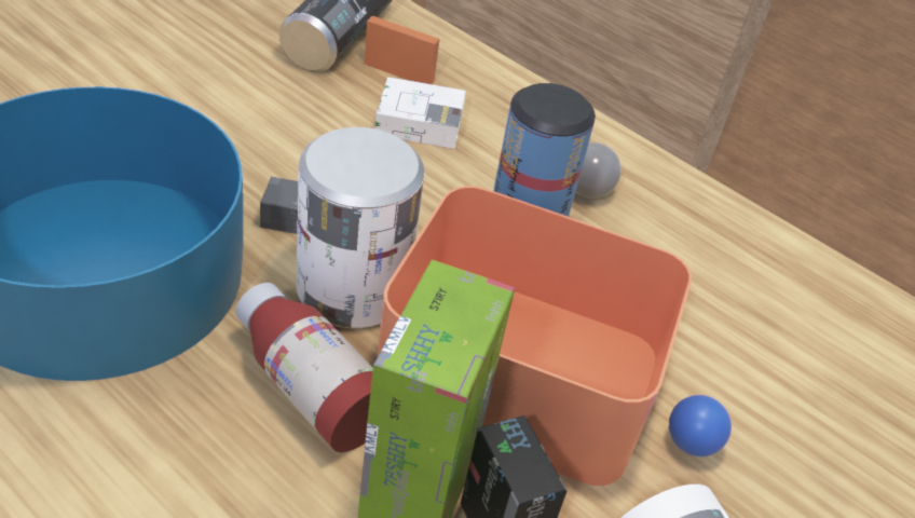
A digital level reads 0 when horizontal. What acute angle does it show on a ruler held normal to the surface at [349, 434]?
~0°
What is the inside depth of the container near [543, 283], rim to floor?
~3.0 inches
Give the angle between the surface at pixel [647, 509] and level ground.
~30°
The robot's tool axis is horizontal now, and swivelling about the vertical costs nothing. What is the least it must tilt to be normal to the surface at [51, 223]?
~90°
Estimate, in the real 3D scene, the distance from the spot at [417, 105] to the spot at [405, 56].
~2.8 inches
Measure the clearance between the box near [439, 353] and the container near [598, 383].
~0.6 inches
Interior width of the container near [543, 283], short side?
~4.9 inches
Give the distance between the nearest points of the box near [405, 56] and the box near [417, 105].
~1.1 inches
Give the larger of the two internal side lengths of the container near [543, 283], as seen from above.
~6.2 inches
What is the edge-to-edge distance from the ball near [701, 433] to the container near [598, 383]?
~0.6 inches
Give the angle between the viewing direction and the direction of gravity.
~47°
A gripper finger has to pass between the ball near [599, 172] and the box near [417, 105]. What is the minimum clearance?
~3.5 inches
